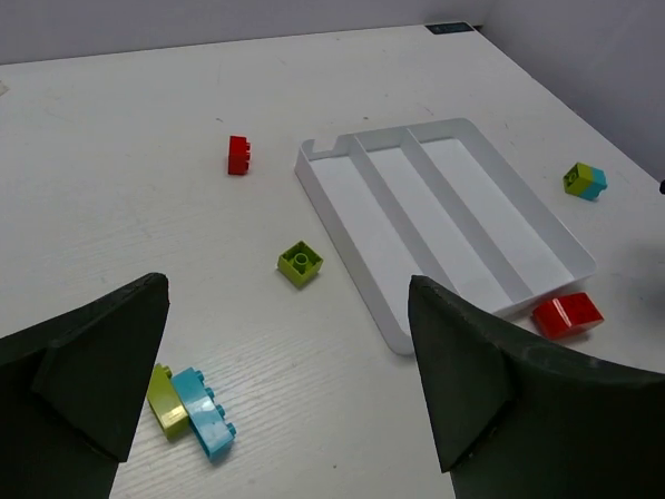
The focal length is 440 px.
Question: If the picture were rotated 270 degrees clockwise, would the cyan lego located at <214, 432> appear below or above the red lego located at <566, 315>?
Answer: below

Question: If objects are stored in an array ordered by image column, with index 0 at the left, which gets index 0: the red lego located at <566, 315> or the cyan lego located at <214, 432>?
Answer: the cyan lego

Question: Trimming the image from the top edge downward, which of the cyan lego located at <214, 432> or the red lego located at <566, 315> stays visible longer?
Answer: the cyan lego

